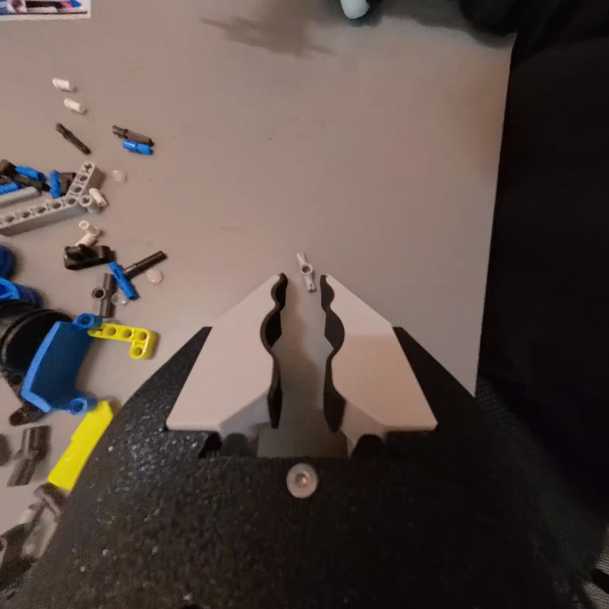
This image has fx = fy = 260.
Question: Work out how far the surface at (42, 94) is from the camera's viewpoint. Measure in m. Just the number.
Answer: 0.172

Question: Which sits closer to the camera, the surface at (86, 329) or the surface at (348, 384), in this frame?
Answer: surface at (348, 384)

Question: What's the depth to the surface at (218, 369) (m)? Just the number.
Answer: 0.078

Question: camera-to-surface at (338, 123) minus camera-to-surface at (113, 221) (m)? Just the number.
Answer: 0.031

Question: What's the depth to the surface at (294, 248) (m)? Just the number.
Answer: 0.161

